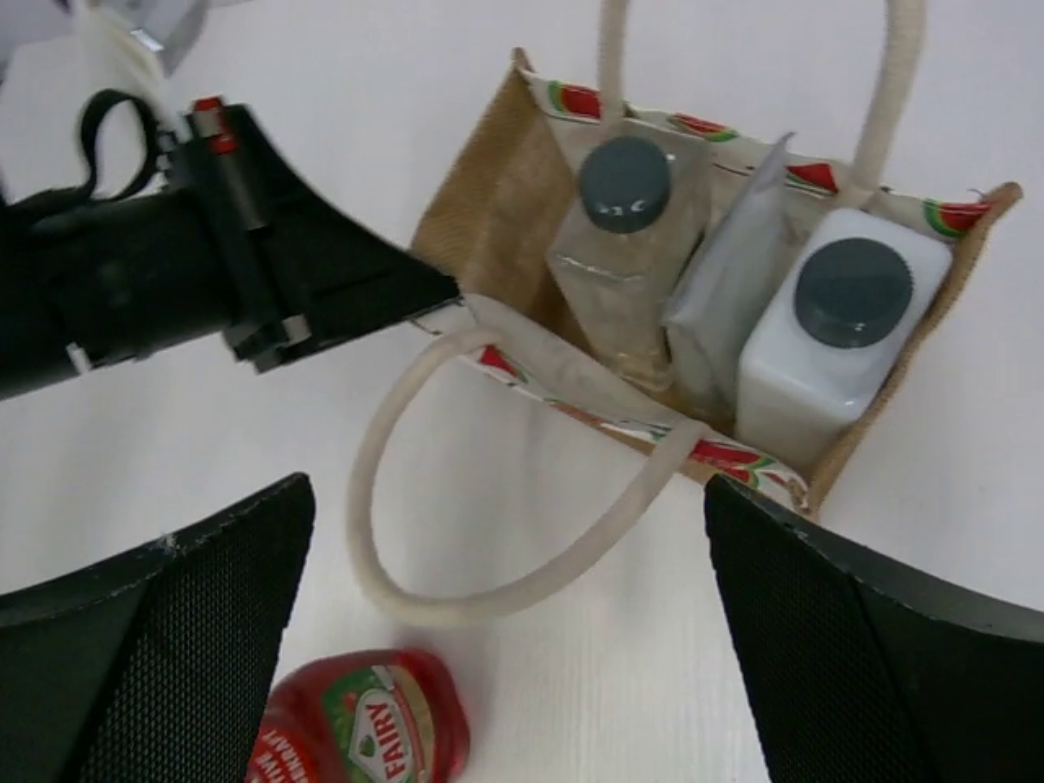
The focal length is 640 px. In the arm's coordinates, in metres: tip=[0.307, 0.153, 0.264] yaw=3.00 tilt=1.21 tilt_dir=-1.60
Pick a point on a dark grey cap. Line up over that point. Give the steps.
Dark grey cap: at (625, 175)
Spot straight below the gripper: (628, 559)
Error right in the picture ~ 0.026 m
Error up in the picture ~ 0.129 m
Picture right, in the arm's axes = (cos(yaw), sin(yaw)) = (cos(3.00), sin(3.00)) = (-0.990, 0.141)
Picture up, in the arm's axes = (-sin(yaw), cos(yaw)) = (-0.141, -0.990)
Move = error right * picture right + error up * picture up = 0.026 * (-0.990, 0.141) + 0.129 * (-0.141, -0.990) = (-0.044, -0.124) m
Goal = tip + move = (0.307, 0.153) + (-0.044, -0.124) = (0.263, 0.029) m
Distance to move = sqrt((-0.044)**2 + (-0.124)**2) = 0.132 m
Lined up to begin with (within 0.02 m)? 0.132 >= 0.02, so no
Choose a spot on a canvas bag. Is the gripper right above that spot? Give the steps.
Canvas bag: at (491, 221)
Spot straight below the gripper: (628, 559)
Error right in the picture ~ -0.047 m
Error up in the picture ~ 0.157 m
Picture right, in the arm's axes = (cos(yaw), sin(yaw)) = (cos(3.00), sin(3.00)) = (-0.990, 0.141)
Picture up, in the arm's axes = (-sin(yaw), cos(yaw)) = (-0.141, -0.990)
Move = error right * picture right + error up * picture up = -0.047 * (-0.990, 0.141) + 0.157 * (-0.141, -0.990) = (0.024, -0.162) m
Goal = tip + move = (0.307, 0.153) + (0.024, -0.162) = (0.331, -0.009) m
Distance to move = sqrt(0.024**2 + (-0.162)**2) = 0.164 m
Lined up (within 0.02 m)? 0.164 >= 0.02, so no
